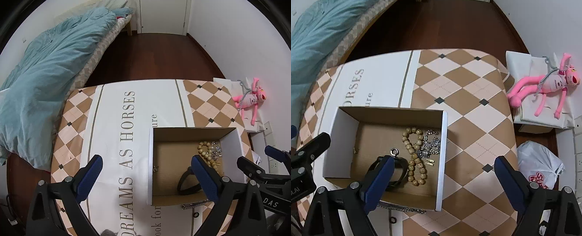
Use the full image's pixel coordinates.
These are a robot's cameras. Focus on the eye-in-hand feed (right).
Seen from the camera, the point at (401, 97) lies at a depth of 10.2 inches.
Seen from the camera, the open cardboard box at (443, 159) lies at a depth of 5.6 inches.
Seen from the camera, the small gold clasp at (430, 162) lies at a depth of 8.1 inches.
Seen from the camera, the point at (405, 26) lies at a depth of 43.9 inches.
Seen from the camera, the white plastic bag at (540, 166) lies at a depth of 17.3 inches.
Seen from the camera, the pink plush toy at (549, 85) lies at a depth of 18.3 inches.
